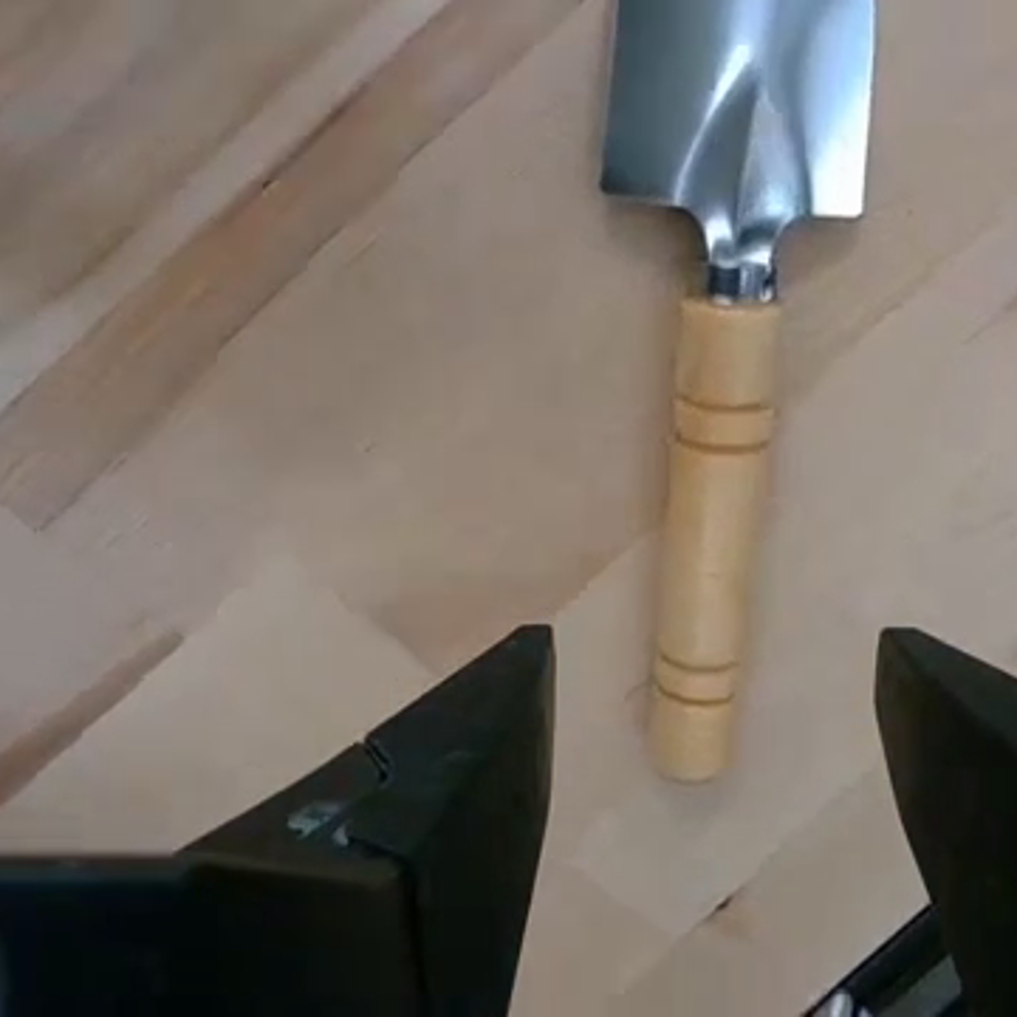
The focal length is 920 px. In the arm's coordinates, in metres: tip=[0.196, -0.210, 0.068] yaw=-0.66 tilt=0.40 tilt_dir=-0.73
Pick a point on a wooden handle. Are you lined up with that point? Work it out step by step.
Wooden handle: pixel (716, 481)
Spot straight below the gripper: (546, 499)
Gap right in the picture ≈ 0.027 m
Gap up in the picture ≈ 0.004 m
Picture right, in the arm's axes = (cos(yaw), sin(yaw)) = (cos(-0.66), sin(-0.66)) = (0.790, -0.613)
Picture up, in the arm's axes = (-sin(yaw), cos(yaw)) = (0.613, 0.790)
Move = gap right × picture right + gap up × picture up = 0.027 × (0.790, -0.613) + 0.004 × (0.613, 0.790) = (0.024, -0.013) m
Target = tip + move = (0.196, -0.210) + (0.024, -0.013) = (0.220, -0.223) m
Length of the move = √(0.024² + (-0.013)²) = 0.027 m
Lined up (within 0.02 m)? 0.027 ≥ 0.02, so no
